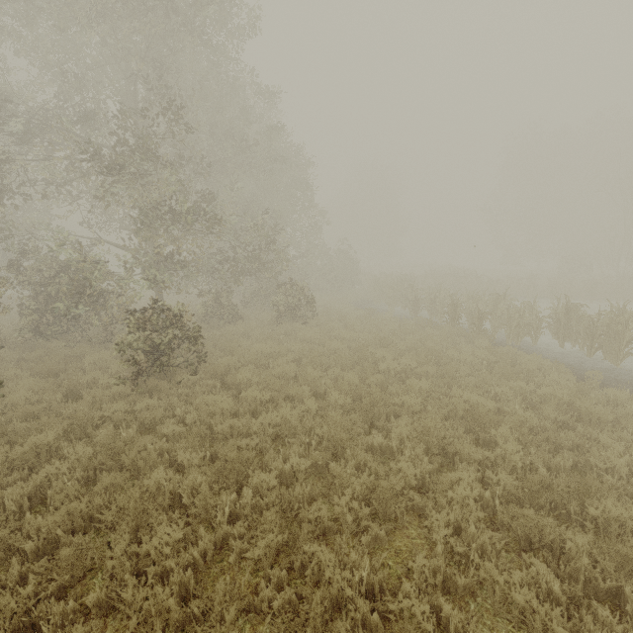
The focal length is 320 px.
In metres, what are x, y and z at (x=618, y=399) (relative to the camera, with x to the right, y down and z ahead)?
(6.95, 1.90, 7.28)

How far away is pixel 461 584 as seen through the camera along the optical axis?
3.48 meters

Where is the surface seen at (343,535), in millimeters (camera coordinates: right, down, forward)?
(354, 2853, 4121)

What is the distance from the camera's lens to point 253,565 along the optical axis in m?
3.78

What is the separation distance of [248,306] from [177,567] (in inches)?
670

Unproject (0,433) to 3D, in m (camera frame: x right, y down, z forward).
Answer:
(-6.07, 2.25, 6.08)

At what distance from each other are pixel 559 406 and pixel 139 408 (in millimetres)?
9476

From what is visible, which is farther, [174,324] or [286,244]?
[286,244]

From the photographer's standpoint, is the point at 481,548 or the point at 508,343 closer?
the point at 481,548

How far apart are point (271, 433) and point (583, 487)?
4925 millimetres

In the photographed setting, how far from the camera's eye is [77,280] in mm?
10930

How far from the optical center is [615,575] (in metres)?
3.36

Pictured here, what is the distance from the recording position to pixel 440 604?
10.8 ft

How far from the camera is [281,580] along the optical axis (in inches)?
144

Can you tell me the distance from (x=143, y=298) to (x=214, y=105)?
1554 cm

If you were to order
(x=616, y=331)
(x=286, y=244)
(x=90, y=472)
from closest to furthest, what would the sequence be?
(x=90, y=472) < (x=616, y=331) < (x=286, y=244)

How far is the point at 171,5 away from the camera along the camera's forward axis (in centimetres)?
1159

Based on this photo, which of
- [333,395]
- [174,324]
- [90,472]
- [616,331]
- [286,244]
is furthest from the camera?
[286,244]

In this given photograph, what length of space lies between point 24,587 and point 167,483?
5.68 ft

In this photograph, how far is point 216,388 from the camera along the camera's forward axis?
8680 mm

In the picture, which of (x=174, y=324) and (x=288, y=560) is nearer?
(x=288, y=560)

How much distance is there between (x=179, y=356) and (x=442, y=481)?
8.27 m
